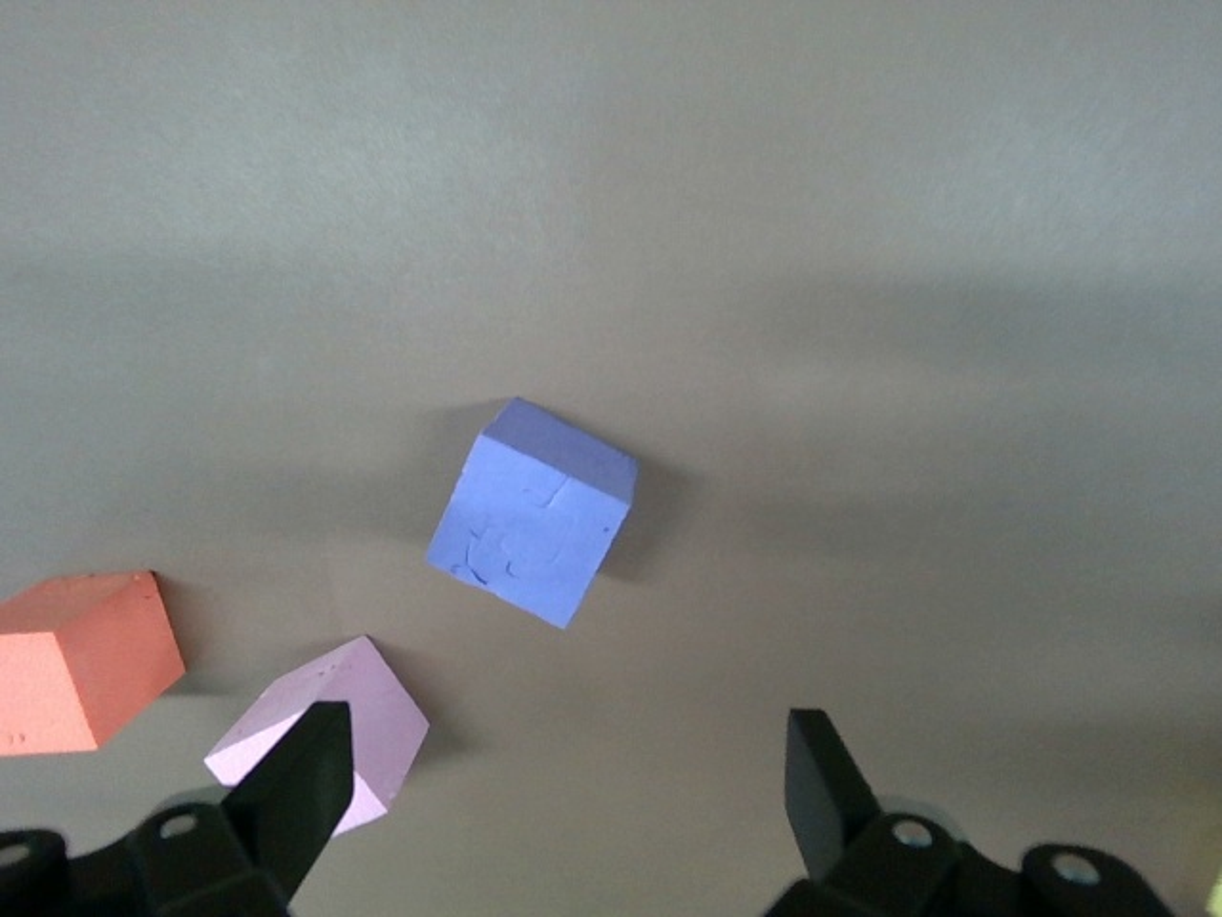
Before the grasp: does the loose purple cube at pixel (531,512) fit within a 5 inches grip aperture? Yes.
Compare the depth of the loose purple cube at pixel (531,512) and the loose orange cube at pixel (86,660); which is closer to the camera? The loose purple cube is in front.
